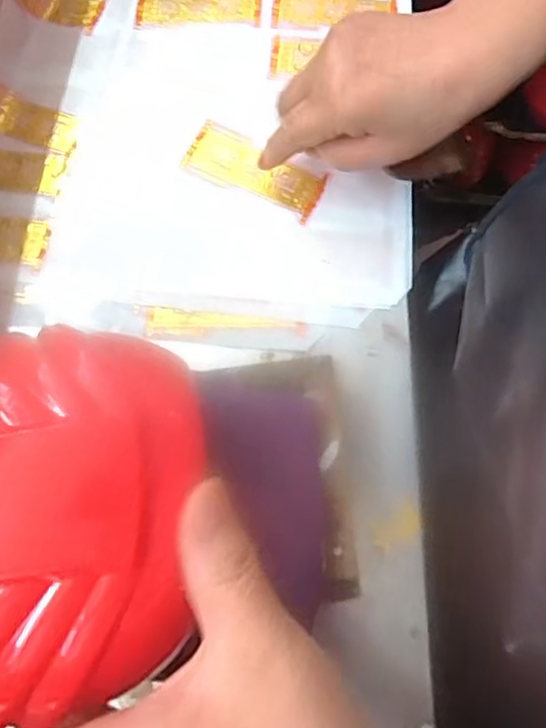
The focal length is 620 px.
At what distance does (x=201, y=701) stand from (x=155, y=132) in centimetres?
31.3

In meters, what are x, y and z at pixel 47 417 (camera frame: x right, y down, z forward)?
(-0.077, 0.013, 0.240)

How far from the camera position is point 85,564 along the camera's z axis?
0.236 metres

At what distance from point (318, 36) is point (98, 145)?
175 mm

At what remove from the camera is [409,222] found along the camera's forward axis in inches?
15.05

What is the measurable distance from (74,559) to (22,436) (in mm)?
43

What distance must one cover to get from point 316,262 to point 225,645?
0.217 m

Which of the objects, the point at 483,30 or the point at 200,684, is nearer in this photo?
the point at 200,684

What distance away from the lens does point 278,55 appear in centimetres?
40.5

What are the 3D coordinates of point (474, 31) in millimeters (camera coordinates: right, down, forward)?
(106, -173, 282)

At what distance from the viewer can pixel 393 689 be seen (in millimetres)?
362

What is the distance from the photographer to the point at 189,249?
390 millimetres

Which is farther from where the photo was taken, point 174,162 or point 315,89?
point 174,162

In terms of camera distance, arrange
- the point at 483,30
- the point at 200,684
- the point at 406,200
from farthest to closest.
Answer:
the point at 406,200
the point at 483,30
the point at 200,684

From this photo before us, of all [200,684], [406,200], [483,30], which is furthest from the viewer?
[406,200]

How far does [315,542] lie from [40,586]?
135 mm

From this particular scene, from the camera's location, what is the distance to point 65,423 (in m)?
0.241

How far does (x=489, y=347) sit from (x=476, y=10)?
0.177 m

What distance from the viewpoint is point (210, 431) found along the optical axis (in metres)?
0.315

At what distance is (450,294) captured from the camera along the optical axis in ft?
1.256

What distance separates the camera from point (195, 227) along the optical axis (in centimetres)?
39.1

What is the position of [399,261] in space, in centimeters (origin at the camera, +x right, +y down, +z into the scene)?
(8.1, -6.8, 38.1)

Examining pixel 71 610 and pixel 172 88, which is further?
pixel 172 88
